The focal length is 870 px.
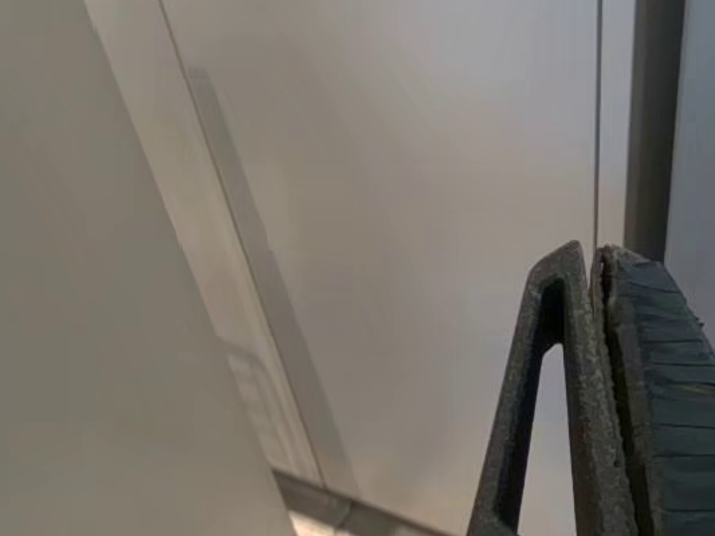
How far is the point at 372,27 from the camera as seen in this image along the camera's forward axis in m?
0.531

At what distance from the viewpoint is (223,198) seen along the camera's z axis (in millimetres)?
724

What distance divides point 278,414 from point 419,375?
23.1 centimetres

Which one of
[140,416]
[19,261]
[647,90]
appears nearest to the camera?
[647,90]

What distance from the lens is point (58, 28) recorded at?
0.547m

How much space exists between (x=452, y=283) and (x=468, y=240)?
1.93 inches

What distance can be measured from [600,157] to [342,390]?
1.298ft

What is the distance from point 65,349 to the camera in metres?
0.614

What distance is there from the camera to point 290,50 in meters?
0.581

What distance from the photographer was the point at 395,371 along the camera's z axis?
0.751 metres

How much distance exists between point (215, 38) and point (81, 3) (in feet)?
0.289

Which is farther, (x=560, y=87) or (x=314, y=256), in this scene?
(x=314, y=256)

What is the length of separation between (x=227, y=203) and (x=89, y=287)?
0.489 feet

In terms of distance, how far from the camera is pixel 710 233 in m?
0.390

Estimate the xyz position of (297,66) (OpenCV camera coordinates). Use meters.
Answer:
(-0.036, -0.130, 0.587)

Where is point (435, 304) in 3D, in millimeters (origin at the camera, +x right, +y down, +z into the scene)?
(61, 29, 666)

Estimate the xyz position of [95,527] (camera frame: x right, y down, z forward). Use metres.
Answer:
(-0.189, 0.193, 0.678)

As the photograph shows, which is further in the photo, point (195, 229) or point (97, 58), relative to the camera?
point (195, 229)

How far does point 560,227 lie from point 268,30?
225 mm

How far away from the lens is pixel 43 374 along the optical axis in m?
0.602

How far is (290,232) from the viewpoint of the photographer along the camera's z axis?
0.704 metres

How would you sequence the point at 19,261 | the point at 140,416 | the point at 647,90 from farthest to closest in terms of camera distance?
the point at 140,416
the point at 19,261
the point at 647,90
